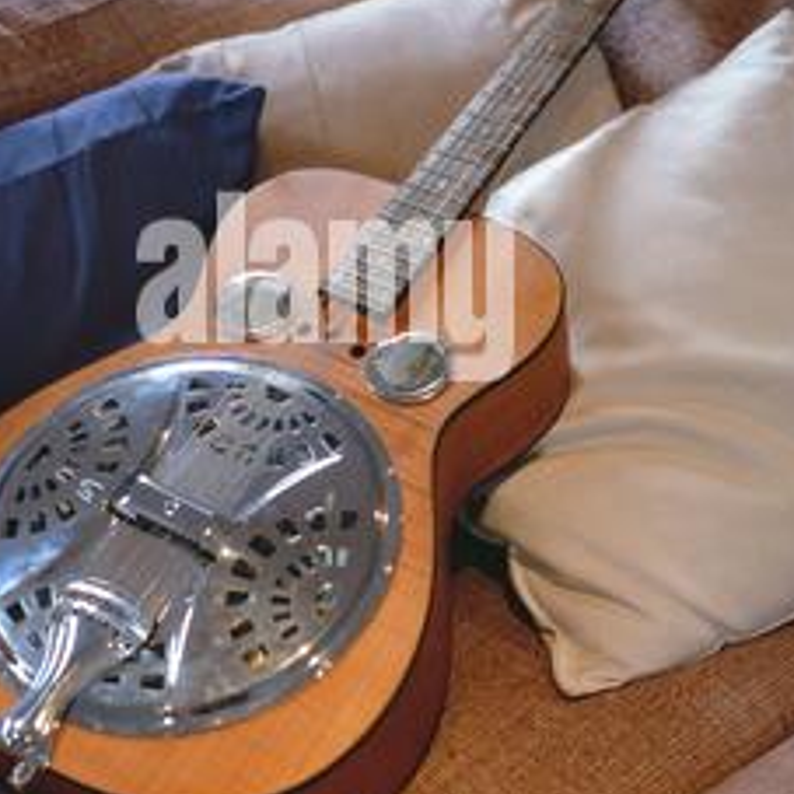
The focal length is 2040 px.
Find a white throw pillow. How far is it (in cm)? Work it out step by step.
Pixel: (407, 64)
Endpoints: (159, 68), (596, 50)
Span in the image = sqrt((596 - 159)**2 + (68 - 50)**2) = 437 px
Actual span ~ 35.0 cm
Depth = focal length * actual span / span in the image = 2040 * 35.0 / 437 = 163.4 cm
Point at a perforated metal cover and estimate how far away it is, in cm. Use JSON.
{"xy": [222, 480], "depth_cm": 137.4}
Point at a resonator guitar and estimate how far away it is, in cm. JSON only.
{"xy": [267, 487], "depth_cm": 137.1}
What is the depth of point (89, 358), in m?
1.52
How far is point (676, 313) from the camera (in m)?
1.41
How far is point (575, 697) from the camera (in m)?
1.39
